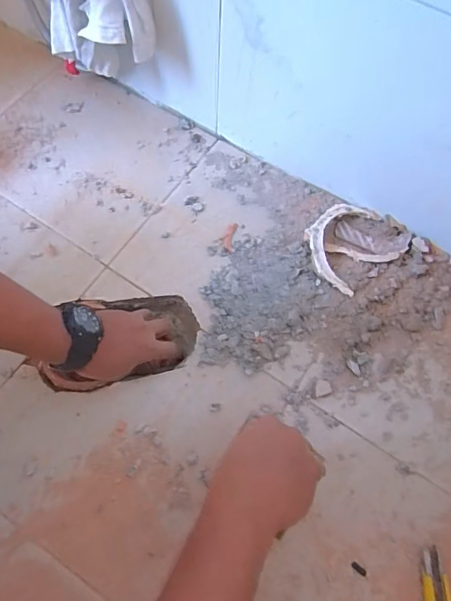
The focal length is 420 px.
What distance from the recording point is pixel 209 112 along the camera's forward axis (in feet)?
2.157

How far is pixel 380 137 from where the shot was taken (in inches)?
20.38

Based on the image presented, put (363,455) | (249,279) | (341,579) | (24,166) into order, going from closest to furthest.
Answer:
(341,579) → (363,455) → (249,279) → (24,166)

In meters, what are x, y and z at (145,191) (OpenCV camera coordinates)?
(-0.118, -0.162, 0.631)

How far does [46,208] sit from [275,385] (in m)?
0.414

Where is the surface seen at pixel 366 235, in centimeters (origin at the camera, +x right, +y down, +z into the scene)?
(20.4, -9.4, 61.6)

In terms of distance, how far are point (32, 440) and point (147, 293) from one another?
224mm

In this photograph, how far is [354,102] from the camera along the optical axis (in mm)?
500

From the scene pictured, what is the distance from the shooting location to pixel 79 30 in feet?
1.741

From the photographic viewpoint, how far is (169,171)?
0.649 metres

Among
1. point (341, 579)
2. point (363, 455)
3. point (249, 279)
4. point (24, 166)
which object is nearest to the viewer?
point (341, 579)

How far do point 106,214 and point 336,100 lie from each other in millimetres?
346

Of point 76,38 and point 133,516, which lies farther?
point 76,38

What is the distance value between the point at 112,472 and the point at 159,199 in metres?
0.377

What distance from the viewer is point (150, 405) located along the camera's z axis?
1.705 feet

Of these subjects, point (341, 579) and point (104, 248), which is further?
point (104, 248)

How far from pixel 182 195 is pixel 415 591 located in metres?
0.570

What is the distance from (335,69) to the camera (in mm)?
478

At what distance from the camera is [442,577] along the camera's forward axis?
1.502 ft

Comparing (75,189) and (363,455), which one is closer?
(363,455)

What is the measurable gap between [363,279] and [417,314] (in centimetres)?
8.8

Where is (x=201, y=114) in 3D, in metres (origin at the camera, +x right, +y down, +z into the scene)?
(-0.037, -0.292, 0.668)

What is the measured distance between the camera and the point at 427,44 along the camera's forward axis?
0.414 metres
